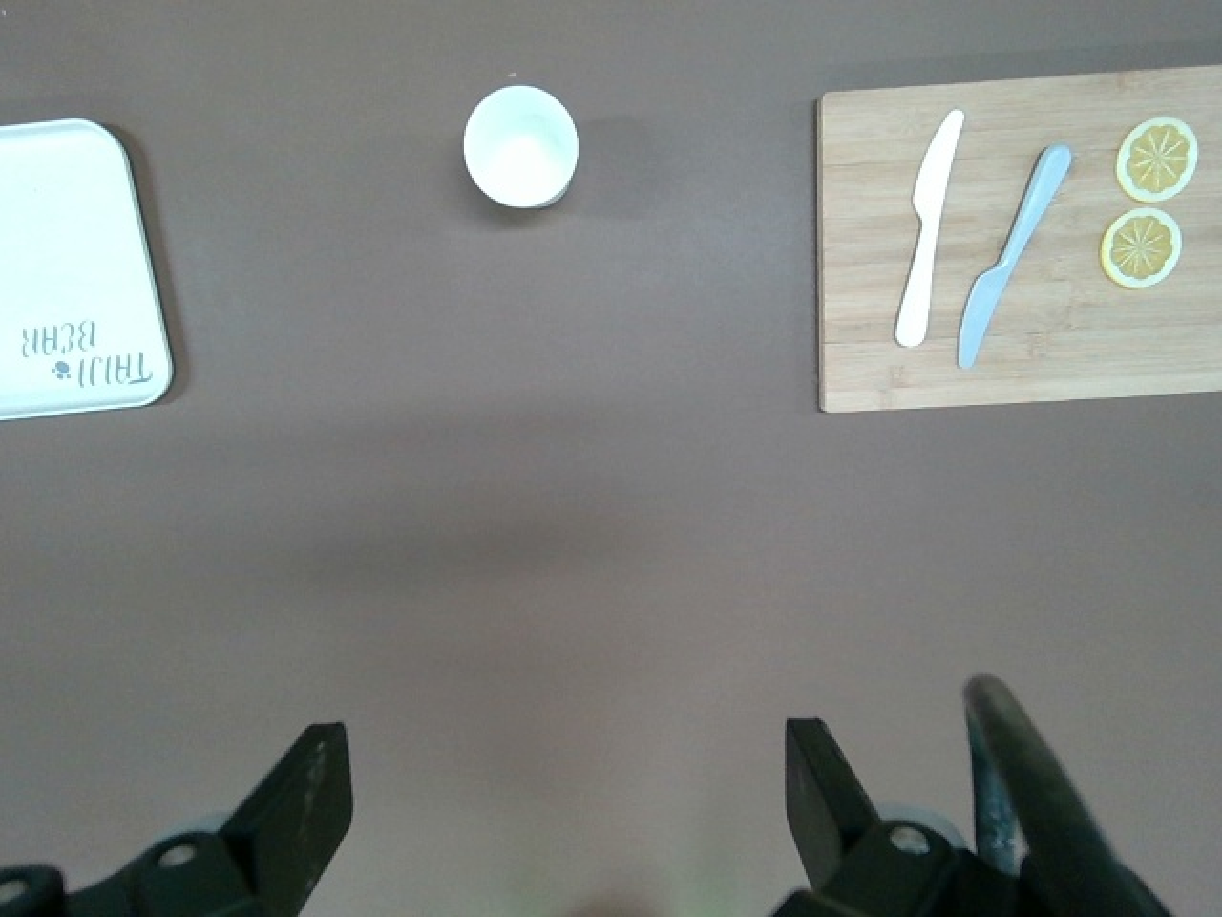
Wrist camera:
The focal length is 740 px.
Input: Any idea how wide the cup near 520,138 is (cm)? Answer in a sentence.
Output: The cup near 520,138 measures 7.6 centimetres across.
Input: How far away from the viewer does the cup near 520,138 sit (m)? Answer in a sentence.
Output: The distance between the lens and the cup near 520,138 is 0.517 metres.
